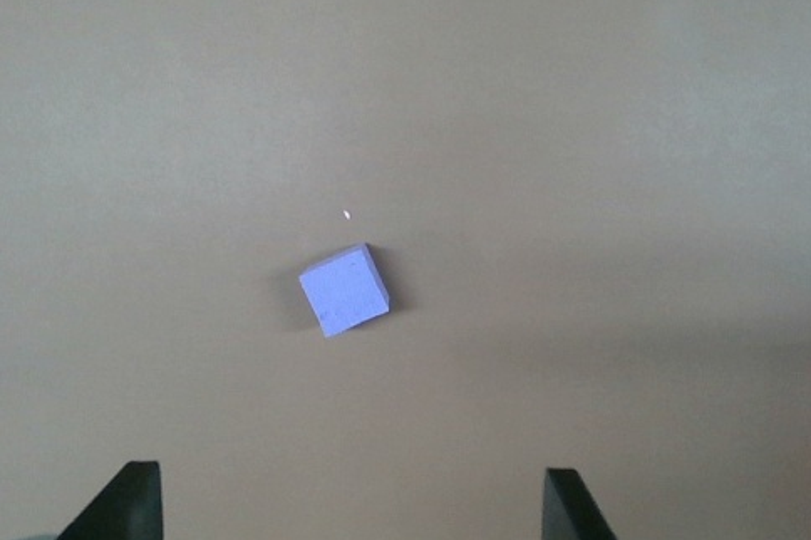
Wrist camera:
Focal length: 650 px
How far forward, along the gripper's axis, is the blue block at pixel (346, 290) from the tips of the jaws?

0.402 meters forward.

How far left/right must the TCP travel to sit in line with the blue block at pixel (346, 290)?

About 0.032 meters to the left, I think.

